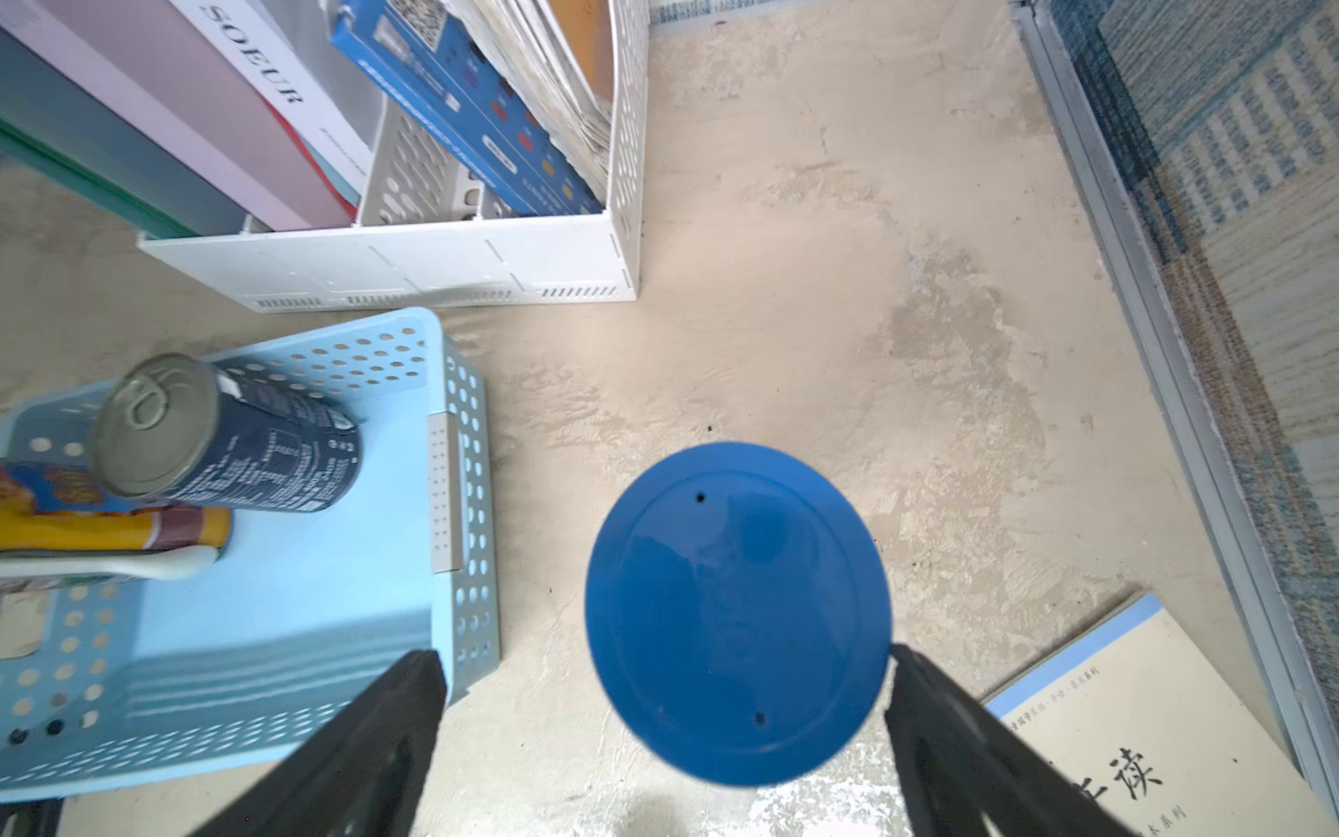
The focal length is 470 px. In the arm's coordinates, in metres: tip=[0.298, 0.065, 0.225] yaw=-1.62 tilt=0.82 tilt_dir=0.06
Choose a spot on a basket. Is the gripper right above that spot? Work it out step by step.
Basket: pixel (192, 675)
Spot straight below the gripper: (702, 624)
Offset right in the image: about -0.353 m
Offset up in the image: about -0.035 m
Image right, in the arm's axes = (cos(yaw), sin(yaw)) = (cos(-1.62), sin(-1.62)) = (-0.049, -0.999)
Image up, in the arm's axes = (-sin(yaw), cos(yaw)) = (0.999, -0.049)
Move = offset right * image right + offset up * image up = -0.353 * (-0.049, -0.999) + (-0.035) * (0.999, -0.049) = (-0.018, 0.354) m
Goal = tip + move = (0.298, 0.065) + (-0.018, 0.354) = (0.280, 0.419) m
Distance to move = sqrt((-0.018)^2 + 0.354^2) = 0.354 m
Lined up (within 0.02 m)? 0.354 >= 0.02, so no
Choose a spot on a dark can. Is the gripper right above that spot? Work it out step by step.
Dark can: pixel (202, 437)
Spot straight below the gripper: (702, 624)
Offset right in the image: about -0.260 m
Offset up in the image: about 0.088 m
Image right, in the arm's axes = (cos(yaw), sin(yaw)) = (cos(-1.62), sin(-1.62)) = (-0.049, -0.999)
Image up, in the arm's axes = (-sin(yaw), cos(yaw)) = (0.999, -0.049)
Move = offset right * image right + offset up * image up = -0.260 * (-0.049, -0.999) + 0.088 * (0.999, -0.049) = (0.101, 0.255) m
Goal = tip + move = (0.298, 0.065) + (0.101, 0.255) = (0.399, 0.320) m
Distance to move = sqrt(0.101^2 + 0.255^2) = 0.274 m
Lined up (within 0.02 m)? 0.274 >= 0.02, so no
